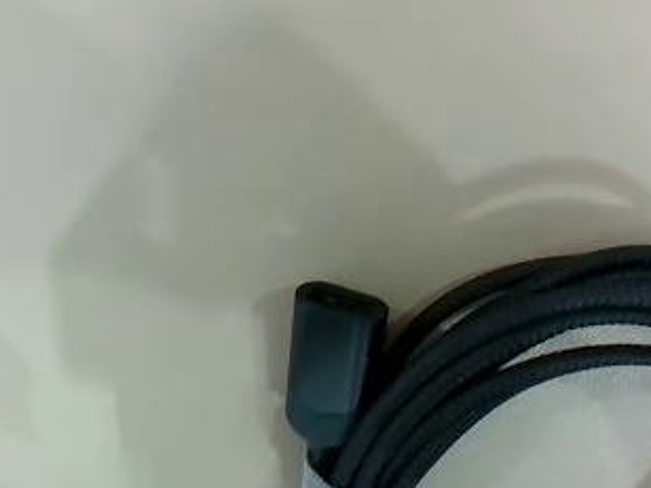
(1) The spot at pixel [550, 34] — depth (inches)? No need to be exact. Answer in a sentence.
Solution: The spot at pixel [550, 34] is at a depth of 6 in.
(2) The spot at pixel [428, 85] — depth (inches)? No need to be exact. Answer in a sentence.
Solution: The spot at pixel [428, 85] is at a depth of 6 in.
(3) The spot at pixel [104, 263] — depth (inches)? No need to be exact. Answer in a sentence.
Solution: The spot at pixel [104, 263] is at a depth of 6 in.
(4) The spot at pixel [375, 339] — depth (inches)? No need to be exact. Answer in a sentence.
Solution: The spot at pixel [375, 339] is at a depth of 6 in.
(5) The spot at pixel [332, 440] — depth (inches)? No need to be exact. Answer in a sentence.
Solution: The spot at pixel [332, 440] is at a depth of 6 in.
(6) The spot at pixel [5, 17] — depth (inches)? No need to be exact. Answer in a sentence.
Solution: The spot at pixel [5, 17] is at a depth of 5 in.
